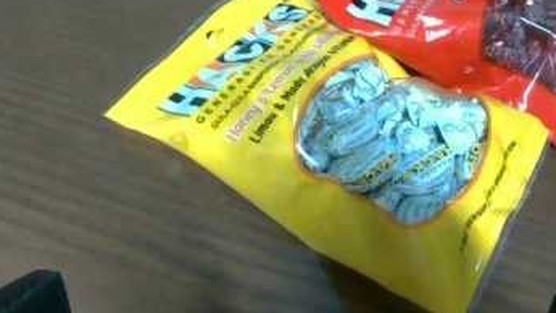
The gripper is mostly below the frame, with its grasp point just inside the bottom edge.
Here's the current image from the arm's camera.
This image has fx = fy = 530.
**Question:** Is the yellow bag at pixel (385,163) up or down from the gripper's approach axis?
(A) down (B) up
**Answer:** A

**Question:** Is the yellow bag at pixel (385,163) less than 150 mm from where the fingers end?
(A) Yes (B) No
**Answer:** A

